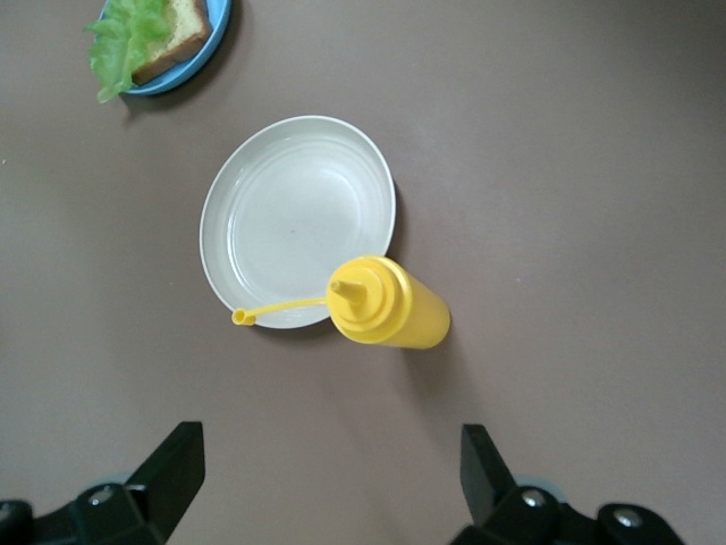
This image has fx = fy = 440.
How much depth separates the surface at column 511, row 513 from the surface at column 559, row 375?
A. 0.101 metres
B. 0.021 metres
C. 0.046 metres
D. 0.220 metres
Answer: D
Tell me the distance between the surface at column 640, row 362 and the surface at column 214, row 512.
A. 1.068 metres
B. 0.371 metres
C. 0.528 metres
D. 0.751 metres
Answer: B
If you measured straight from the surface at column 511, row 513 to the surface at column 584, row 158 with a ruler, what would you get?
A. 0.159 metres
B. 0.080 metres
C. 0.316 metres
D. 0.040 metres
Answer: C
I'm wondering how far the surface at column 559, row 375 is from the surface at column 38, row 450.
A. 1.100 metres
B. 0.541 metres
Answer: B
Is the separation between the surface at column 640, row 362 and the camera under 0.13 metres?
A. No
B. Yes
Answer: A
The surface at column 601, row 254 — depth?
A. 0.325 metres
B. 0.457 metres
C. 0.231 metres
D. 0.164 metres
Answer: A
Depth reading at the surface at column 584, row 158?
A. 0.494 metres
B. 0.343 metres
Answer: B
